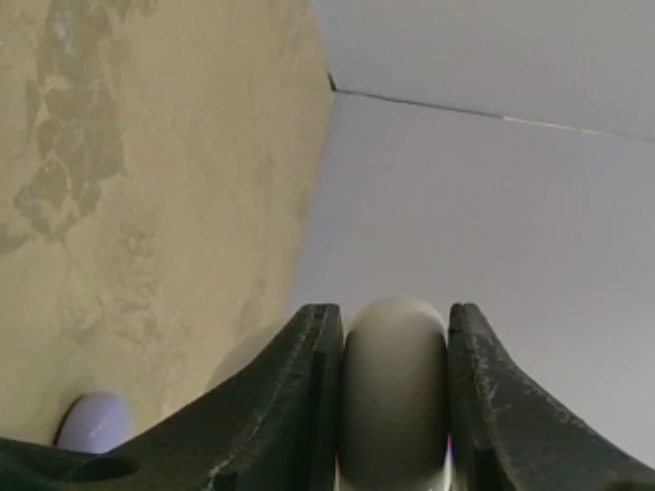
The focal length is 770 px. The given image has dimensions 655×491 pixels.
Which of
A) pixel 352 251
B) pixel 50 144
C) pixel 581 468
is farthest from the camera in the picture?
pixel 352 251

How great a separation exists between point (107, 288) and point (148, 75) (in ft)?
0.368

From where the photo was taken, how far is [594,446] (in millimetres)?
79

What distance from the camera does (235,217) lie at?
61.9 cm

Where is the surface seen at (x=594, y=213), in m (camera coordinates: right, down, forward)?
(0.322, -0.037, 0.893)

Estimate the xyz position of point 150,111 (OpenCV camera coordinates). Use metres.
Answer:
(-0.093, -0.072, 0.423)

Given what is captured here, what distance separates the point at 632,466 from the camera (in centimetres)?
7.4

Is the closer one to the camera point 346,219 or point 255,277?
point 255,277

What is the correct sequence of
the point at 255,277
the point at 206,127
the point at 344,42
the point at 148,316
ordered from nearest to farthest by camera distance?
the point at 148,316, the point at 206,127, the point at 255,277, the point at 344,42

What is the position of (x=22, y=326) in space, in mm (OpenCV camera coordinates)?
(-125, 33, 340)

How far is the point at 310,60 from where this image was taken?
771 millimetres

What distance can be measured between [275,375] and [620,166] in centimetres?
88.7

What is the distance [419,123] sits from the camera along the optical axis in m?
0.948

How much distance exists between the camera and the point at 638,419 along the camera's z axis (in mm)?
829

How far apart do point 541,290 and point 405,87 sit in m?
0.290

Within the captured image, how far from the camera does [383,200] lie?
924 mm

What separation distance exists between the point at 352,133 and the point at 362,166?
4.7 cm

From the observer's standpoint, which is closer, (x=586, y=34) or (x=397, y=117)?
(x=586, y=34)

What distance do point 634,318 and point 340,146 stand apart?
40.6cm

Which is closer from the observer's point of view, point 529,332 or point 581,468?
point 581,468

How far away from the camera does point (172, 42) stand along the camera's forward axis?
0.431 meters

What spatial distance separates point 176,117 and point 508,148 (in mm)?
563

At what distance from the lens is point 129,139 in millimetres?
403
